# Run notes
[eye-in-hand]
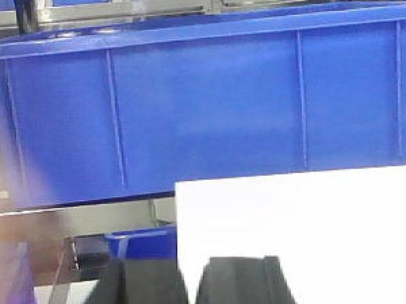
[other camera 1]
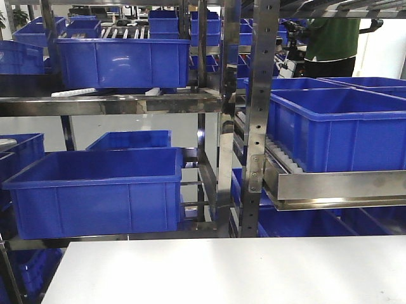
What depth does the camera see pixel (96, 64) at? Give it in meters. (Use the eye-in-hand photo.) Pixel (96, 64) sits about 0.641 m away.
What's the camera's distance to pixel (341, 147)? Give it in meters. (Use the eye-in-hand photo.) About 0.689 m from the camera.
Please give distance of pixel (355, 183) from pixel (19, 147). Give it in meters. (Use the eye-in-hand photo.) Estimated: 0.324 m.
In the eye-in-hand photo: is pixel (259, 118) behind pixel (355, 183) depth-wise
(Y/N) Y.
